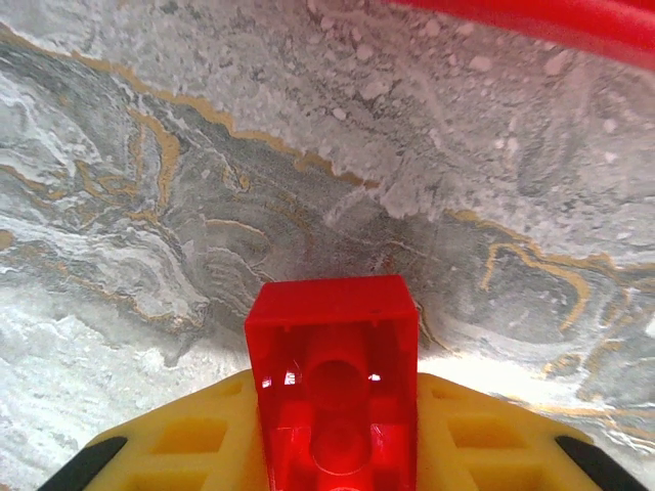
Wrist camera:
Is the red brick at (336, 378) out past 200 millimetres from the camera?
no

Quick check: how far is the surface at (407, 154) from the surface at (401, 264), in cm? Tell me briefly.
Measured point to point, the surface at (407, 154) and the surface at (401, 264) are 2.6 centimetres apart.

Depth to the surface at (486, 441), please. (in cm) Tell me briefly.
Seen from the camera, the surface at (486, 441) lies at a depth of 7.1 centimetres.

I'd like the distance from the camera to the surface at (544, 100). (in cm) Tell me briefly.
In camera coordinates, the surface at (544, 100) has a depth of 8.6 centimetres.

